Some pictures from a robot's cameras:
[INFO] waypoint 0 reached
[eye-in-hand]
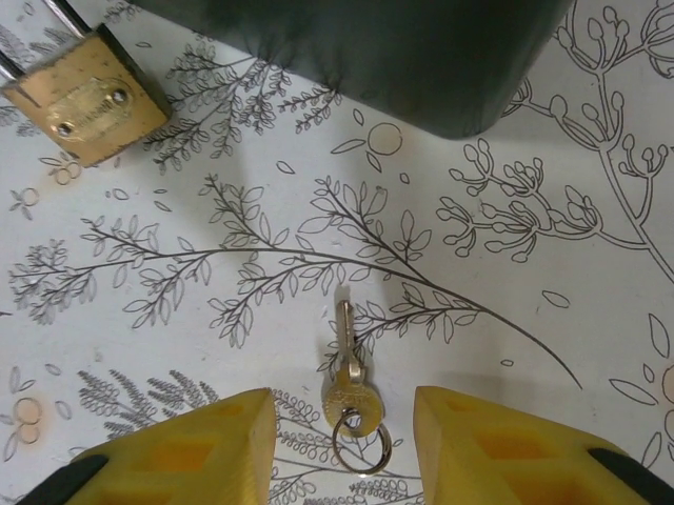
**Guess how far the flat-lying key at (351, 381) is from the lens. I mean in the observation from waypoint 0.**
4 inches

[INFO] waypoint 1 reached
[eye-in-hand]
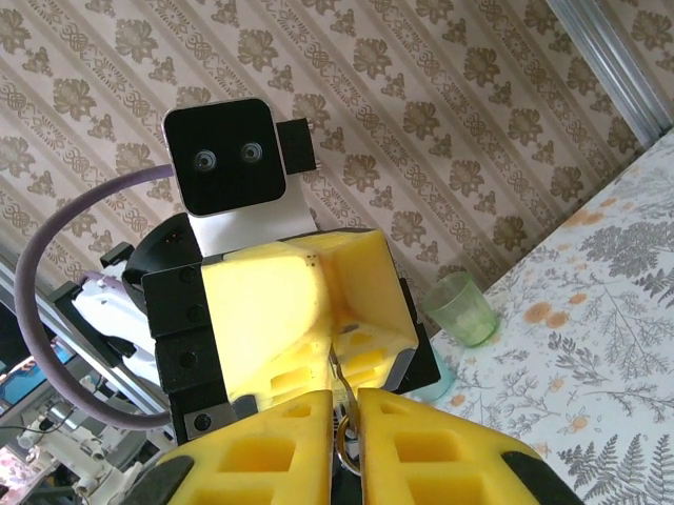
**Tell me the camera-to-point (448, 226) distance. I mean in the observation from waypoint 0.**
4 inches

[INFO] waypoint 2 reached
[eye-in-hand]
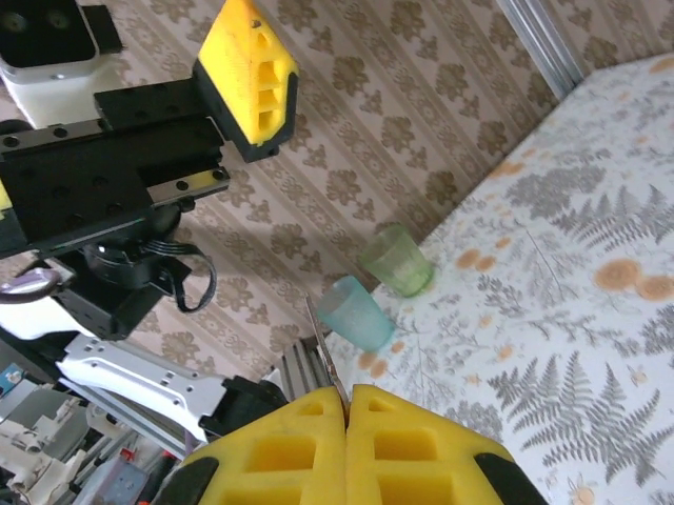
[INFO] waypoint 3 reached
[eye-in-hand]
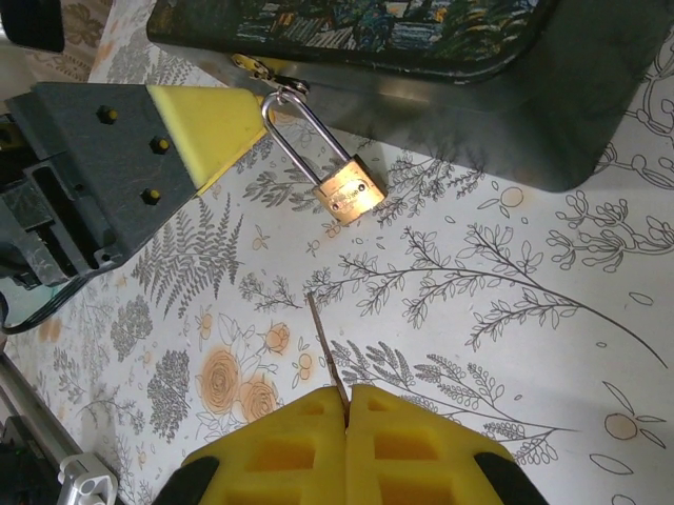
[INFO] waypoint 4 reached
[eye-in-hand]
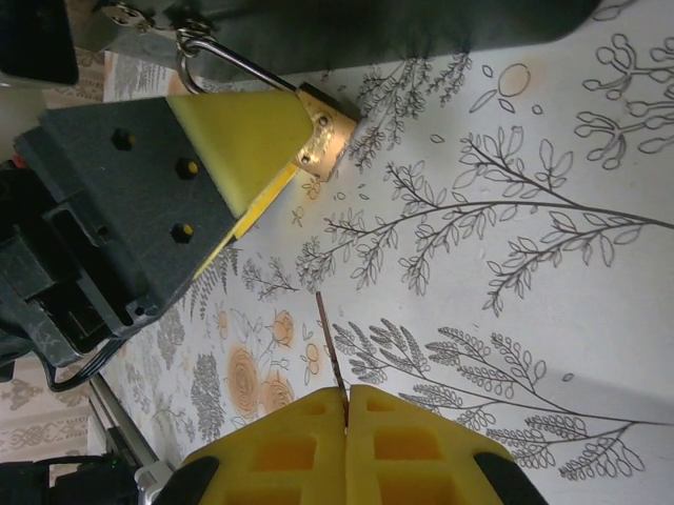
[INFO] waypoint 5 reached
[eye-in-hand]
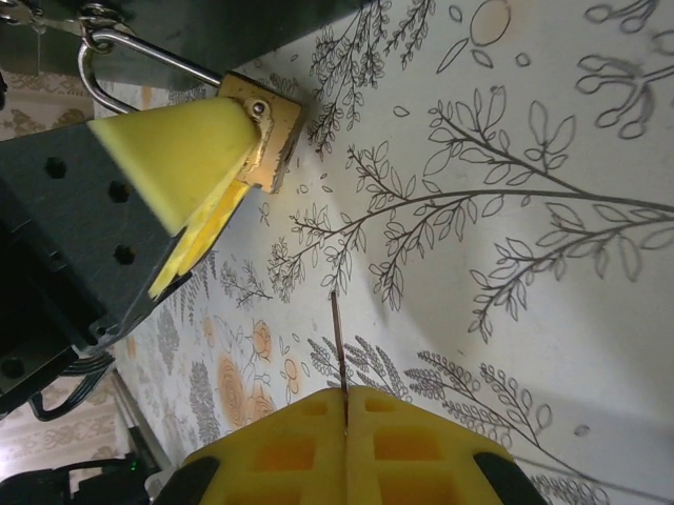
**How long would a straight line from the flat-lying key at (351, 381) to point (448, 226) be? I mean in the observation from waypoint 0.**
2 inches

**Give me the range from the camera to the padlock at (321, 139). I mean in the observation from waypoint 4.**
6 inches

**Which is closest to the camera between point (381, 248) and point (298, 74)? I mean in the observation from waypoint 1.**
Point (381, 248)

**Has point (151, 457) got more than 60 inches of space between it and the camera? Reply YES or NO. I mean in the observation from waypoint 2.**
NO

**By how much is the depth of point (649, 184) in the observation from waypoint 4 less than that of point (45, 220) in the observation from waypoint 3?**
2 inches

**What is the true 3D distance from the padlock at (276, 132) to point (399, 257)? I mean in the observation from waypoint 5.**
2 inches

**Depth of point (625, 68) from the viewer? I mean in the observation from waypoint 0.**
4 inches

